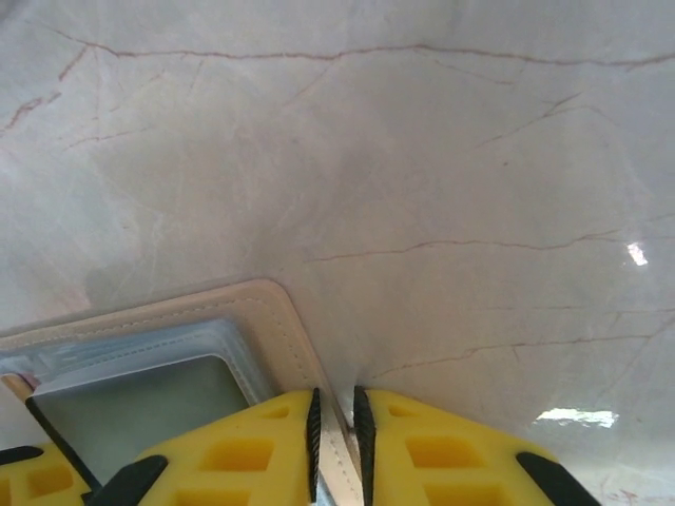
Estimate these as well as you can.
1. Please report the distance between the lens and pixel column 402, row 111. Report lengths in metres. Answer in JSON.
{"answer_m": 0.063}
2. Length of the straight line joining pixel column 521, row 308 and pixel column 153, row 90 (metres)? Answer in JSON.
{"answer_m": 0.075}
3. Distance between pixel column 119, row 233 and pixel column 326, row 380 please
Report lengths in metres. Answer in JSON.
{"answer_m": 0.055}
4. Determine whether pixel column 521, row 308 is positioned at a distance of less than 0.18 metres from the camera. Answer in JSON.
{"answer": true}
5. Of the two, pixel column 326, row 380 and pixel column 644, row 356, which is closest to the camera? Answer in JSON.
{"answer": "pixel column 644, row 356"}
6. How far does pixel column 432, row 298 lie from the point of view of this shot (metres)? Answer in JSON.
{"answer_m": 0.076}
